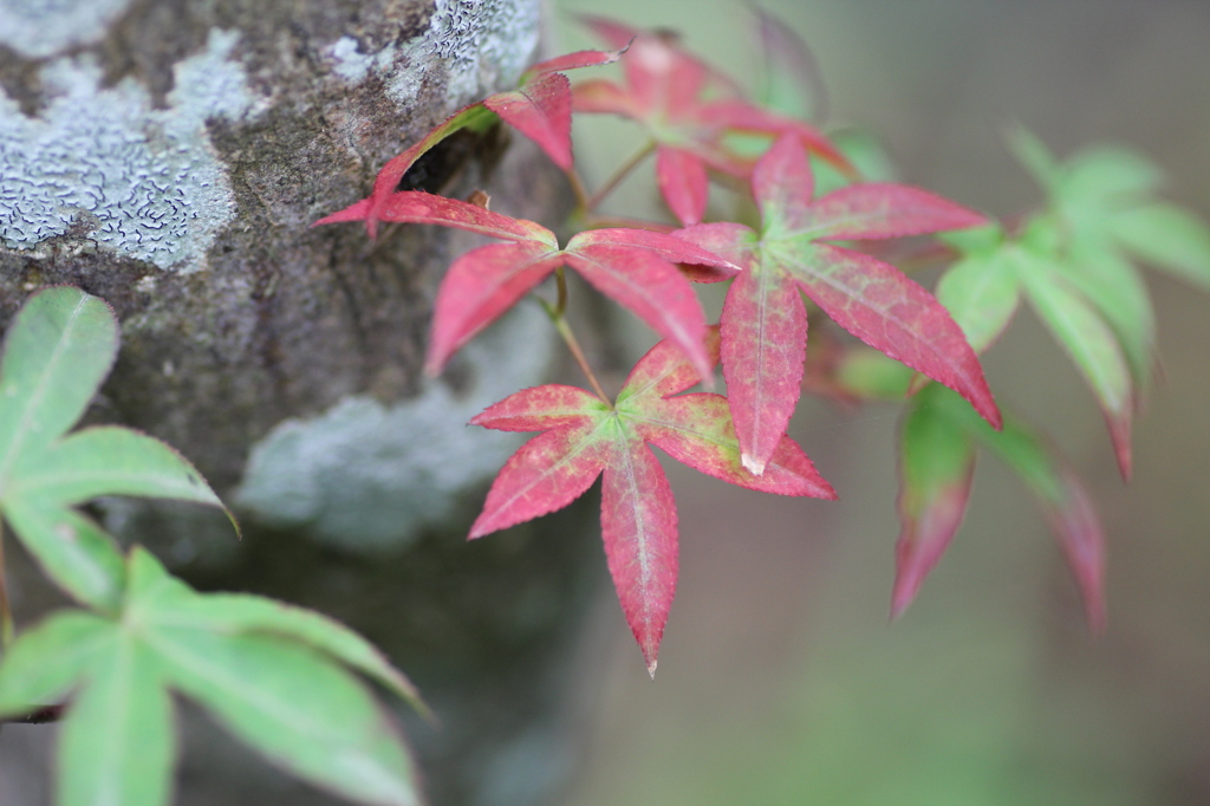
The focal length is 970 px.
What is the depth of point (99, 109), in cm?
10.0
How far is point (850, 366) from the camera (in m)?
0.176
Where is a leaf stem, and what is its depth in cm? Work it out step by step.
Position in the image: (571, 339)
Edge pixels: (559, 274), (606, 402)
Apparent span = √((606 − 559)² + (402 − 274)²) = 136 px
True span ≈ 1.9 cm
Depth = focal length × true span ÷ apparent span = 970 × 1.9 ÷ 136 = 13.6 cm
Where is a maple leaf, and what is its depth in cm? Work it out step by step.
Position in the image: (541, 255)
Edge pixels: (316, 222), (734, 270)
Apparent span = √((734 − 316)² + (270 − 222)²) = 421 px
True span ≈ 4.3 cm
Depth = focal length × true span ÷ apparent span = 970 × 4.3 ÷ 421 = 9.9 cm
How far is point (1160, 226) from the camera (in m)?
0.178
